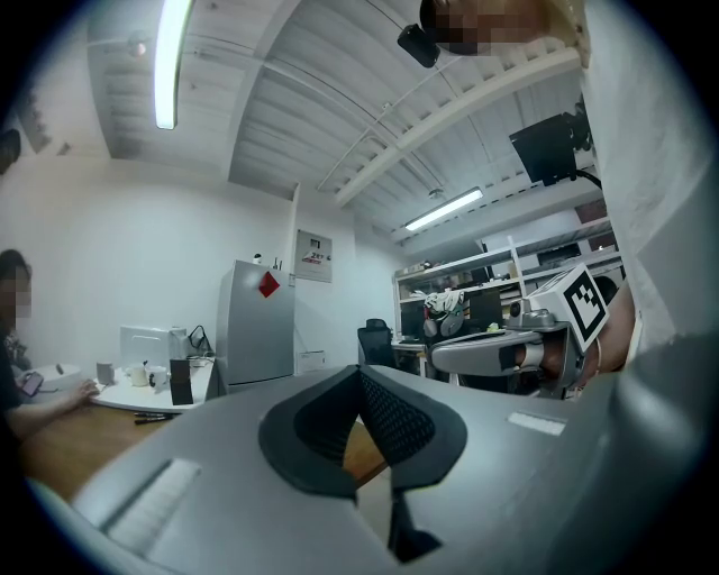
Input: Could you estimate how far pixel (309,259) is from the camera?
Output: I'd say 1893 millimeters.
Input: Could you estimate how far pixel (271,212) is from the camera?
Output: I'd say 1902 millimeters.
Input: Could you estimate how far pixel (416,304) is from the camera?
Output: I'd say 3219 millimeters.
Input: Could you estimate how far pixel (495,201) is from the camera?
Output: I'd say 2421 millimeters.
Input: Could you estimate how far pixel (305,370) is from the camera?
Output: I'd say 1577 millimeters.
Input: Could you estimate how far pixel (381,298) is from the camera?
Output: I'd say 2956 millimeters.
